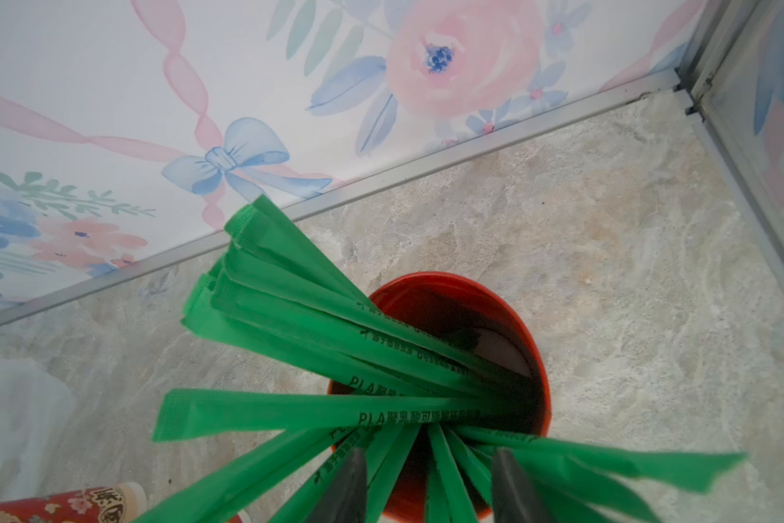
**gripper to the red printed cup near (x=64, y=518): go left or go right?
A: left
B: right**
A

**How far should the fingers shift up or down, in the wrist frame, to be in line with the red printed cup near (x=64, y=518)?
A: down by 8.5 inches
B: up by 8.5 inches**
A

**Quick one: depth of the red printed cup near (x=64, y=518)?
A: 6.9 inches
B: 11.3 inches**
B

